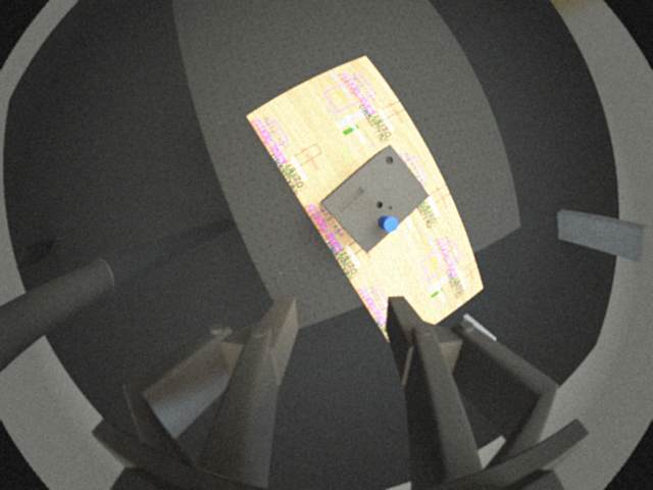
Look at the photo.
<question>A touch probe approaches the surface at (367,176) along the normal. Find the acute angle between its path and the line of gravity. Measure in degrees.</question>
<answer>0 degrees</answer>
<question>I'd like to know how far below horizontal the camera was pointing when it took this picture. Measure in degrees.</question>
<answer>78 degrees</answer>
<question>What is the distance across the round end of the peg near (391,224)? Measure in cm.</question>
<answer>1.8cm</answer>
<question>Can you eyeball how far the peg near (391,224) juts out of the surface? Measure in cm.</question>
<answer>2.8cm</answer>
